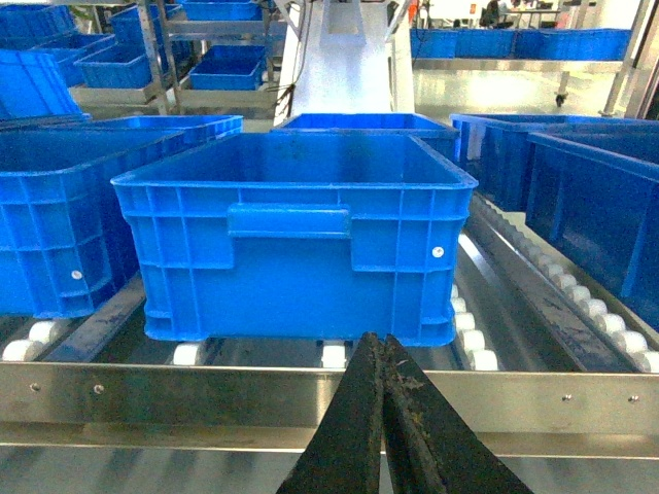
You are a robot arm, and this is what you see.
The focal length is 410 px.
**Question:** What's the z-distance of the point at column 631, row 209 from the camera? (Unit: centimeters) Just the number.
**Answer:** 47.9

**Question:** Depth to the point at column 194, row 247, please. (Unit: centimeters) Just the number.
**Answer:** 37.6

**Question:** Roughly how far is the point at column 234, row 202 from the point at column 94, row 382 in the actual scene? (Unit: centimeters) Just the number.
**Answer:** 20.2

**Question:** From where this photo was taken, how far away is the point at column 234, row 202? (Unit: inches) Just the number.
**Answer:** 14.0

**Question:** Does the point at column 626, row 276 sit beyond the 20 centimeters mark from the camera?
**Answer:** Yes

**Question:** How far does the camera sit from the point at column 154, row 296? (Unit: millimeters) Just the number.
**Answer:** 403

